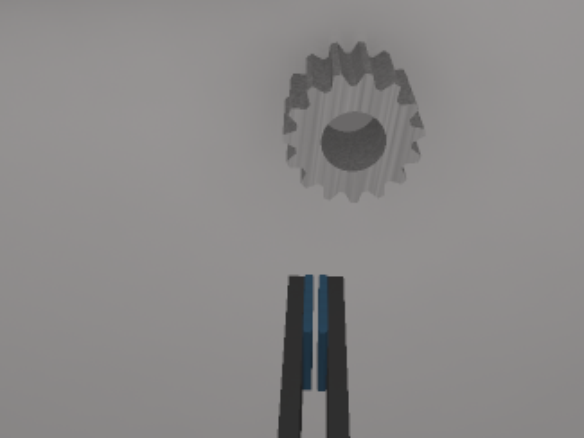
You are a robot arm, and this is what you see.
> What's the camera's distance to the gear at pixel column 363, row 146 (metres)? Answer in JSON.
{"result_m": 0.162}
> Measure how much further back pixel column 150, row 397 is relative to pixel column 556, row 18. [metres] Answer in JSON.
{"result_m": 0.077}
> How much distance separates the camera from pixel column 189, row 26 (metres)? Answer in JSON.
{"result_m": 0.157}
> Check if pixel column 432, row 316 is closer to camera than pixel column 482, row 155. Answer in JSON.
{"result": false}
> Check whether the distance from the camera to pixel column 13, row 279 is below 0.1 metres. Answer in JSON.
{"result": false}
> Depth estimate for pixel column 194, row 315, please. [metres] Answer in JSON.
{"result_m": 0.208}
> Estimate the real-world distance between the gear at pixel column 363, row 146 and pixel column 13, row 279. [metres] Answer in JSON.
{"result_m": 0.121}
